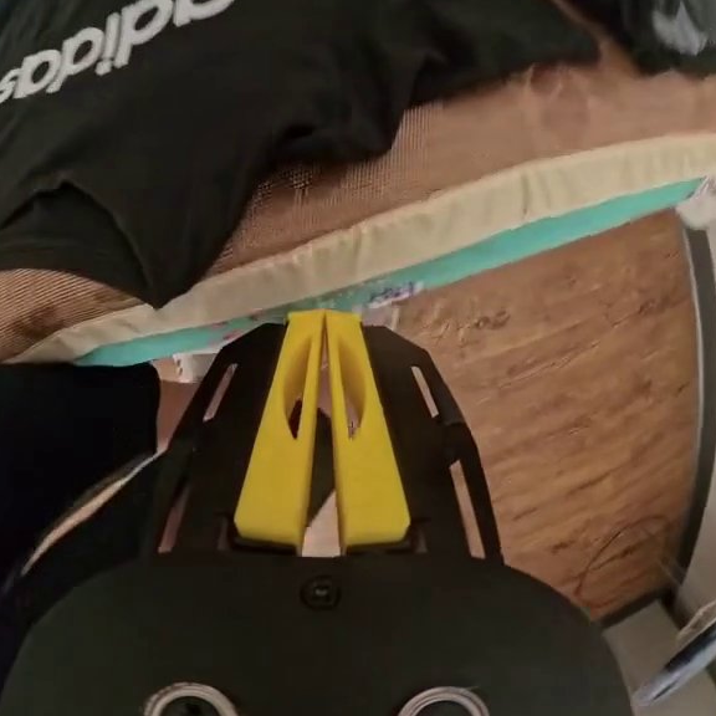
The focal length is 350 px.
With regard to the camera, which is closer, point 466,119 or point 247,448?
point 247,448

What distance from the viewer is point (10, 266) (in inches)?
7.01

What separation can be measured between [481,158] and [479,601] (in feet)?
0.69

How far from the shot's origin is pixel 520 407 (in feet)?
2.72

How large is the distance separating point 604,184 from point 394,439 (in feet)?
0.78

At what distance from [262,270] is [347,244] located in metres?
0.05

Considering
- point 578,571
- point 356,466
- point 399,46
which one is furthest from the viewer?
point 578,571

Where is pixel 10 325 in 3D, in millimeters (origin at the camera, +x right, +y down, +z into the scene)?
(-287, -19, 196)

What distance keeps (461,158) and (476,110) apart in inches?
1.44

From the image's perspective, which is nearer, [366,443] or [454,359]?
[366,443]

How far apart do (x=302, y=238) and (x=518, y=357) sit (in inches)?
28.87

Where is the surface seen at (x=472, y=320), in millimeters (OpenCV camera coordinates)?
(259, -81, 760)

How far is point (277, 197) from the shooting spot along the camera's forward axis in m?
0.18

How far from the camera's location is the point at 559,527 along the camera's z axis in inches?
38.53

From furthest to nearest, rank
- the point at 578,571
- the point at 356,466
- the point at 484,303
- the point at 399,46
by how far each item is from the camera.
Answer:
the point at 578,571 → the point at 484,303 → the point at 399,46 → the point at 356,466

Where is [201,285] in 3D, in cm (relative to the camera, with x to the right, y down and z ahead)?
(-9.7, -4.4, 19.8)

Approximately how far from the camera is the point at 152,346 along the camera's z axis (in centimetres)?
23.8

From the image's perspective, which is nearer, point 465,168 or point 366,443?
point 366,443

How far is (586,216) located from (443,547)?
240 mm

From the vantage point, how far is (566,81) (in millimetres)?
170

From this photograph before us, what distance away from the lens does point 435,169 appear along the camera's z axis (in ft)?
0.60

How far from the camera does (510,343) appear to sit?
0.78 m

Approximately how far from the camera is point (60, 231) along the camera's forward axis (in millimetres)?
173
